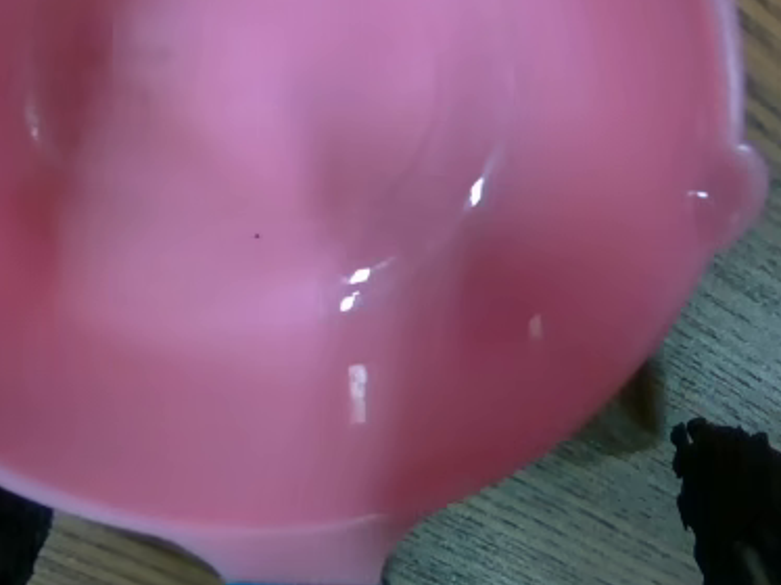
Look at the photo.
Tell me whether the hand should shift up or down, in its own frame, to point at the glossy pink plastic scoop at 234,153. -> up
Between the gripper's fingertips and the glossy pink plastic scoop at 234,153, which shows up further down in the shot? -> the gripper's fingertips
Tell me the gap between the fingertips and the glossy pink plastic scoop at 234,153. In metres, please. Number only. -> 0.046
